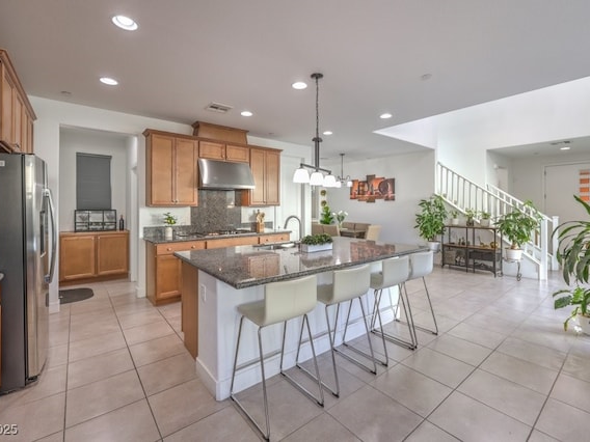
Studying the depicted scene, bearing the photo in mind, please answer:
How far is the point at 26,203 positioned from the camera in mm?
2110

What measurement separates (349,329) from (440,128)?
6.49 meters

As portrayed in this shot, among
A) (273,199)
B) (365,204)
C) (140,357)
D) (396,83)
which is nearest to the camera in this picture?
(140,357)

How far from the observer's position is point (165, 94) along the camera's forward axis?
3.51 m

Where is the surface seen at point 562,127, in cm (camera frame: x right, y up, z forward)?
(522, 183, 584)

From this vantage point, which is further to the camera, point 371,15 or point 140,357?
point 140,357

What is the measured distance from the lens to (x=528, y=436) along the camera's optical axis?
5.77 ft

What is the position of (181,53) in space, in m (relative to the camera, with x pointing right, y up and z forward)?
(-1.01, 1.48, 2.59)

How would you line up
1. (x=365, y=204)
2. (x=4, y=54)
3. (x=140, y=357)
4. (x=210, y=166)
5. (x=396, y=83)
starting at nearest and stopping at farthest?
(x=4, y=54), (x=140, y=357), (x=396, y=83), (x=210, y=166), (x=365, y=204)

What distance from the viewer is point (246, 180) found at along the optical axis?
494cm

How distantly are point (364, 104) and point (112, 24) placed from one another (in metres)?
2.88

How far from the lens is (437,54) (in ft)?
8.75

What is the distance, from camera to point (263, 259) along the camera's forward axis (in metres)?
2.48

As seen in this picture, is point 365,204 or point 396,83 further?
point 365,204

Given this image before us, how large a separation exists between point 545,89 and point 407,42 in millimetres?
5671

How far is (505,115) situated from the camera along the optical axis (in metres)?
6.69

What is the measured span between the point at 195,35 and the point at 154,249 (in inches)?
106

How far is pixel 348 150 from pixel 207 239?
14.1 ft

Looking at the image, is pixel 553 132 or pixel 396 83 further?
pixel 553 132

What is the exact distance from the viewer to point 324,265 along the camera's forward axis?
2.28 meters

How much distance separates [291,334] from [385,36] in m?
2.57

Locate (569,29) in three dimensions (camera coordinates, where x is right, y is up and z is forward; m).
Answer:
(2.10, 1.47, 2.29)

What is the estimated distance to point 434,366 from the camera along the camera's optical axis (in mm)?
2520
